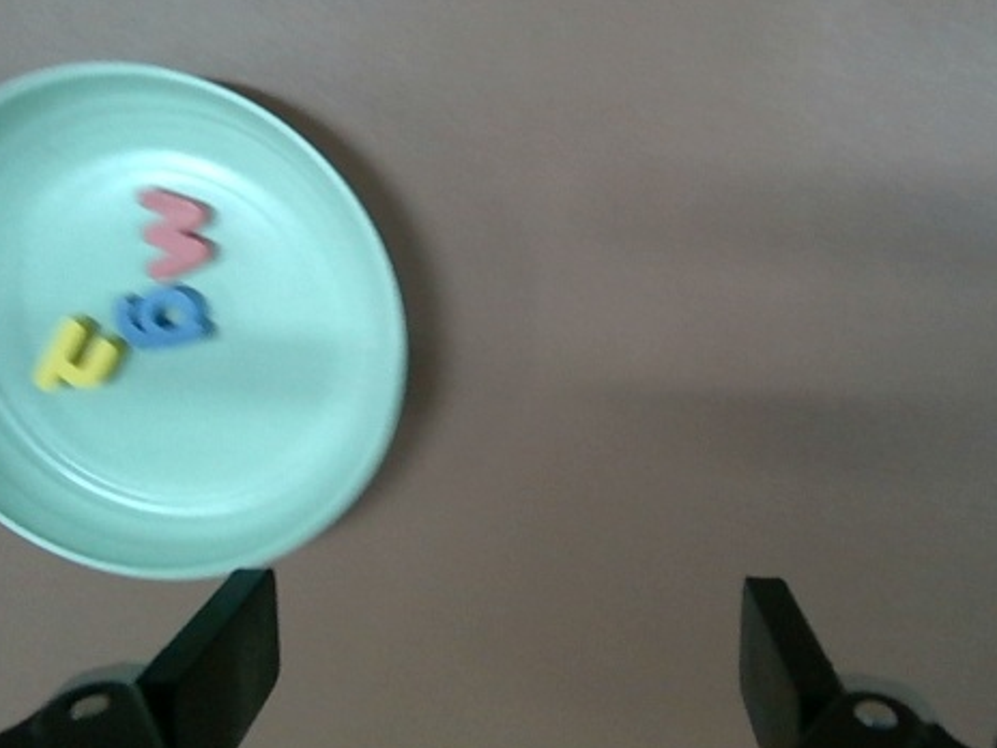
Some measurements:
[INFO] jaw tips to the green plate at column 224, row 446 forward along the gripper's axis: 17.9 centimeters
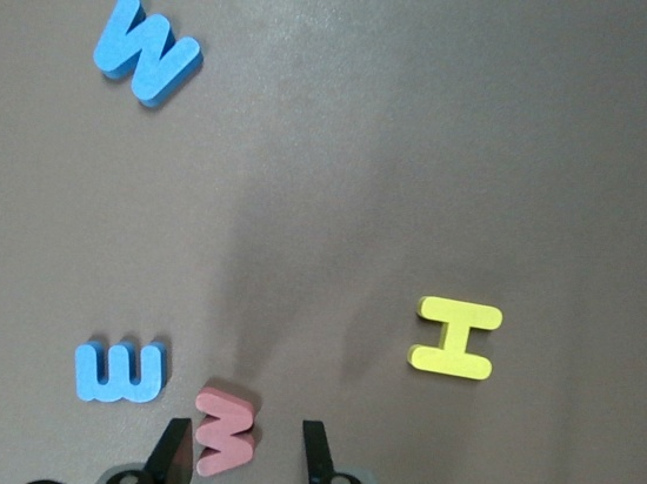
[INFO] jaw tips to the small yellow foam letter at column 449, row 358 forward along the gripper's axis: 1.8 centimeters
